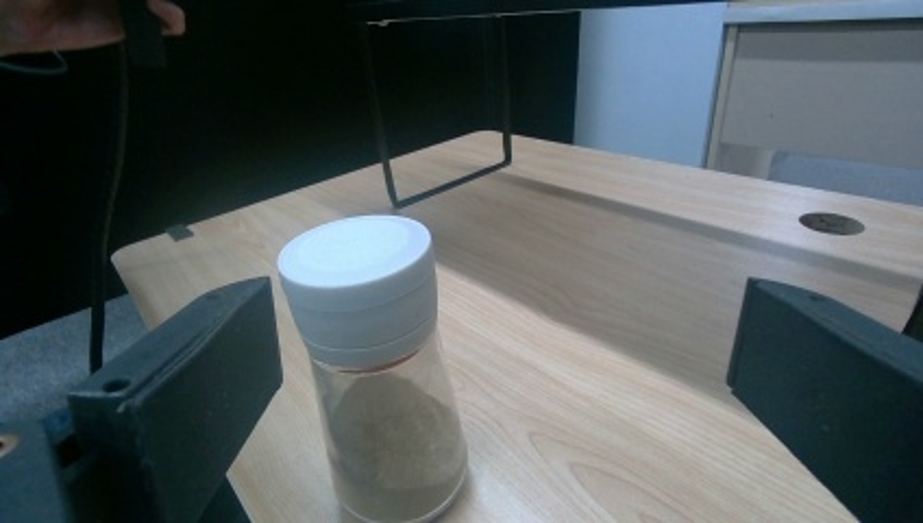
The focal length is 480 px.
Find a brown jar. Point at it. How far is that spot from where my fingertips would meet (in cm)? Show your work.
Where the fingertips would meet: pixel (498, 289), depth ≈ 11.2 cm
Brown jar: pixel (375, 360), depth ≈ 21.0 cm
Forward = object depth - fingertip depth = 21.0 - 11.2 = 9.8 cm
Right of the fingertips ≈ -4.7 cm
Down from the fingertips ≈ 3.7 cm
Total distance = √(forward² + right² + down²) = √(9.8² + (-4.7)² + 3.7²) = 11.5 cm
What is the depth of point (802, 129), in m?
1.46
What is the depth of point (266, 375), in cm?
8.7
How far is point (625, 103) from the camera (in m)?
1.82
